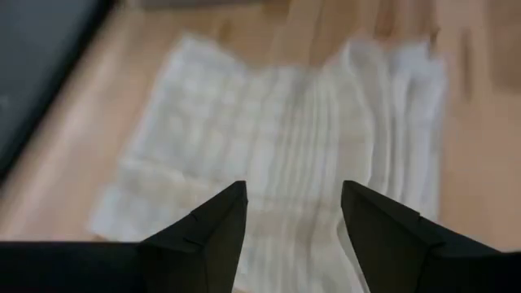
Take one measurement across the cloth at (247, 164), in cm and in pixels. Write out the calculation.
Actual size ≈ 31.1 cm
Opposite edges: (121, 159), (436, 172)
Size in pixels = sqrt((436 - 121)^2 + (172 - 159)^2) = 315 px
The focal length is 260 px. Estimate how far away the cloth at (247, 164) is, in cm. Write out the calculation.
Depth = focal length * actual size / size in pixels = 260 * 31.1 / 315 = 25.7 cm
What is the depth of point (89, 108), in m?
0.322
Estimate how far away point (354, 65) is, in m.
0.287
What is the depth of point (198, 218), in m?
0.072
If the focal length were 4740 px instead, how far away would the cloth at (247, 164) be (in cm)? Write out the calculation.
Depth = focal length * actual size / size in pixels = 4740 * 31.1 / 315 = 468.0 cm
